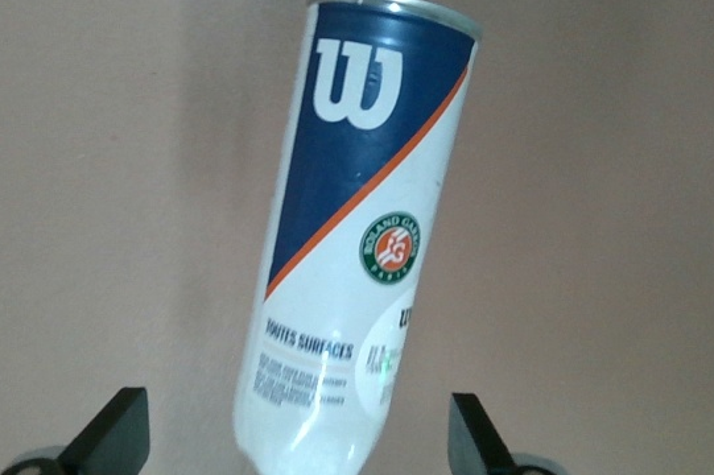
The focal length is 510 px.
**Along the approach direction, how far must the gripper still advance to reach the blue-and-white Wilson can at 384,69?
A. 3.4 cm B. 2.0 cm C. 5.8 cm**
A

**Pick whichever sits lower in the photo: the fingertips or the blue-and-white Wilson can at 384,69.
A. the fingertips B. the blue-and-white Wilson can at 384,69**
A

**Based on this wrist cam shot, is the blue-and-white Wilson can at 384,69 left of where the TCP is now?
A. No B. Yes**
A

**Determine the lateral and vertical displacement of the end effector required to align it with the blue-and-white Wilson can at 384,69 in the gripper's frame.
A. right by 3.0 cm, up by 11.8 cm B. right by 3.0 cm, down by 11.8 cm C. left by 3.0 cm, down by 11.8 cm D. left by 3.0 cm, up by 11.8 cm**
A

